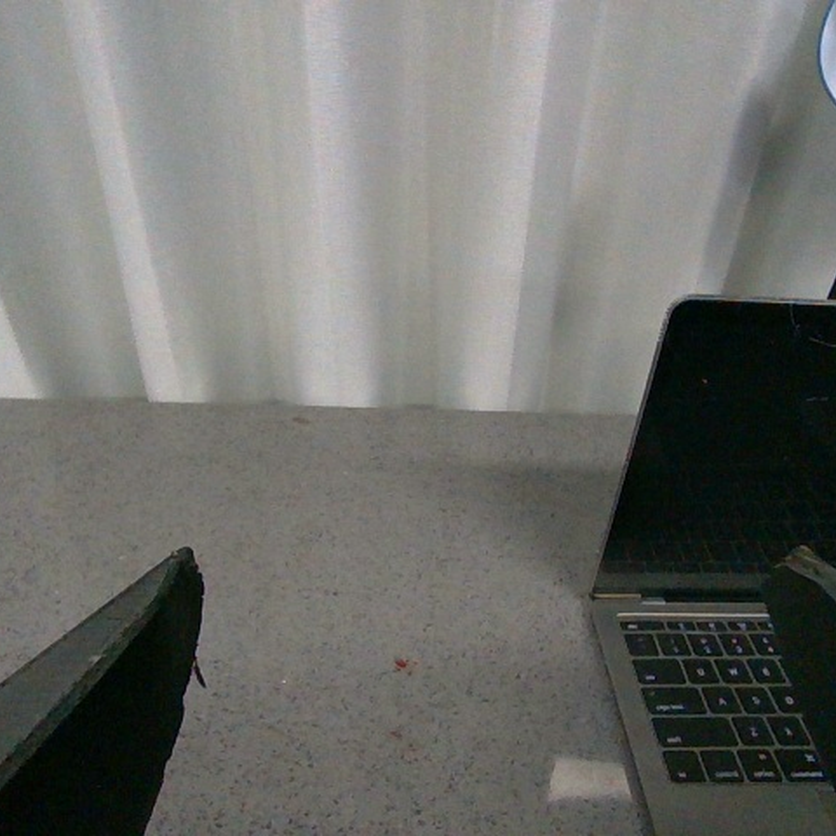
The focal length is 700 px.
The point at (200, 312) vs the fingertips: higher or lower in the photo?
higher
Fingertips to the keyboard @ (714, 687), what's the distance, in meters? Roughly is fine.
around 0.34m
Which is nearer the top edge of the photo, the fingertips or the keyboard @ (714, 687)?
the fingertips
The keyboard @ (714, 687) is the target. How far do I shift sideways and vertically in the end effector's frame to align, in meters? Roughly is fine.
right: 0.15m, down: 0.24m
